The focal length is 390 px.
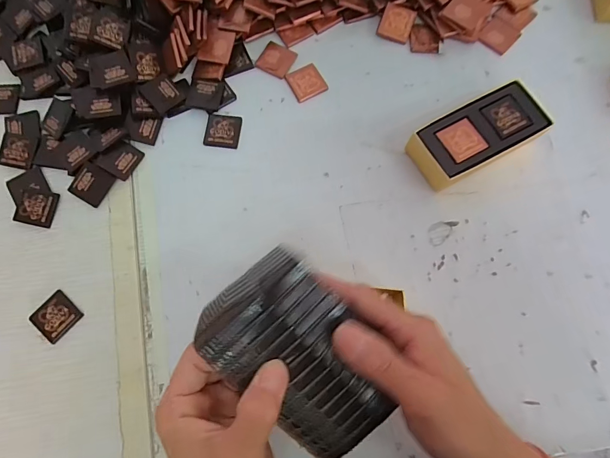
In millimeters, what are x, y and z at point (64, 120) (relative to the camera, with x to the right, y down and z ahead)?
(-238, -107, 363)

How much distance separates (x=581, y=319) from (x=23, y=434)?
47.7 cm

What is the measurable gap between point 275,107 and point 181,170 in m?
0.114

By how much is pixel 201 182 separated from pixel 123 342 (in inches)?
6.27

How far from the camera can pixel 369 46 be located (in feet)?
1.361

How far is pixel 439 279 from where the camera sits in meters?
0.349

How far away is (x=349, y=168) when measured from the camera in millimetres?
376

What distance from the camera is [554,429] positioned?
32.1cm

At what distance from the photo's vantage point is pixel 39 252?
33.7 cm

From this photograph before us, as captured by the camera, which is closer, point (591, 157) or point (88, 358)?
point (88, 358)

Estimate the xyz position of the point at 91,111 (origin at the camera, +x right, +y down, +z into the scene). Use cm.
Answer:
(-20.4, -11.2, 35.3)

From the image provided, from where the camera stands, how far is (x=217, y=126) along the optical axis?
377 mm

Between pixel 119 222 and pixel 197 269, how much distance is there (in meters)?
0.089

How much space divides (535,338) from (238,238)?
0.873 ft

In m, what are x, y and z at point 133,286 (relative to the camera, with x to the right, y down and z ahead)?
(-0.154, 0.051, 0.334)

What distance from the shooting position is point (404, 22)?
411mm

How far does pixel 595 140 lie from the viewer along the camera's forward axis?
394mm

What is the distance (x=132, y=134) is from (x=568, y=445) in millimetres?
459

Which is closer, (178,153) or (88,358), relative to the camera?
(88,358)

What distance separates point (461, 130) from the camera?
354 mm

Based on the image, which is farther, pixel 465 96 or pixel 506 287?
pixel 465 96
